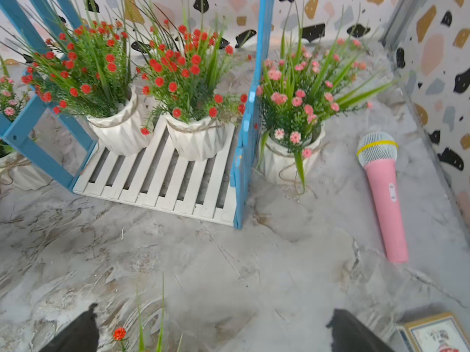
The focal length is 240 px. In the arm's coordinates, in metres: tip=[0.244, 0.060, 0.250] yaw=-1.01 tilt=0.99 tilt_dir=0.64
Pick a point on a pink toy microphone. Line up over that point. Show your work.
Pink toy microphone: at (376, 154)
Where the gripper would land: (240, 331)
Offset right in the picture ≈ 0.204 m
Offset up in the picture ≈ 0.205 m
Picture right, in the arm's axes = (cos(yaw), sin(yaw)) = (cos(-1.01), sin(-1.01)) = (0.532, -0.847)
Picture up, in the arm's axes = (-sin(yaw), cos(yaw)) = (0.847, 0.532)
Move = offset right · picture right + offset up · picture up = 0.204 · (0.532, -0.847) + 0.205 · (0.847, 0.532) = (0.282, -0.064) m
Target = tip + move = (0.244, 0.060) + (0.282, -0.064) = (0.526, -0.004) m
Distance to move = √(0.282² + (-0.064)²) = 0.289 m
Already lined up (within 0.02 m)? 0.289 ≥ 0.02, so no
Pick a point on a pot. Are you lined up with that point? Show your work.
Pot: at (117, 129)
Where the gripper would land: (240, 331)
Offset right in the picture ≈ -0.170 m
Offset up in the picture ≈ 0.243 m
Picture right, in the arm's axes = (cos(yaw), sin(yaw)) = (cos(-1.01), sin(-1.01)) = (0.532, -0.847)
Picture up, in the arm's axes = (-sin(yaw), cos(yaw)) = (0.847, 0.532)
Move = offset right · picture right + offset up · picture up = -0.170 · (0.532, -0.847) + 0.243 · (0.847, 0.532) = (0.115, 0.273) m
Target = tip + move = (0.244, 0.060) + (0.115, 0.273) = (0.359, 0.333) m
Distance to move = √(0.115² + 0.273²) = 0.296 m
Lined up (within 0.02 m)? 0.296 ≥ 0.02, so no
